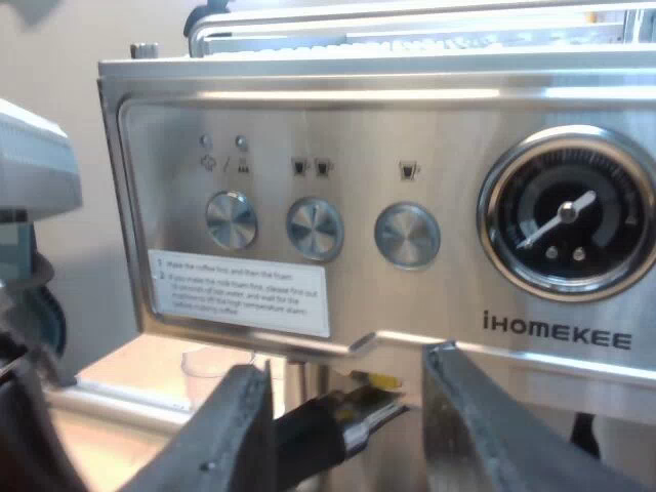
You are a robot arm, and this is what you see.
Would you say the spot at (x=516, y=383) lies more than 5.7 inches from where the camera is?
Yes.
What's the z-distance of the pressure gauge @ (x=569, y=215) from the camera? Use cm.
Approx. 16.9 centimeters.
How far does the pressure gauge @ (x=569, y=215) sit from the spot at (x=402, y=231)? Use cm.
Approx. 4.7 centimeters.
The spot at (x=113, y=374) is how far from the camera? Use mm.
Approx. 673 millimeters.
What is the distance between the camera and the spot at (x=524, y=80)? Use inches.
Approx. 6.4 inches.
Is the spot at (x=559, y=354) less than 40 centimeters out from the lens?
Yes.
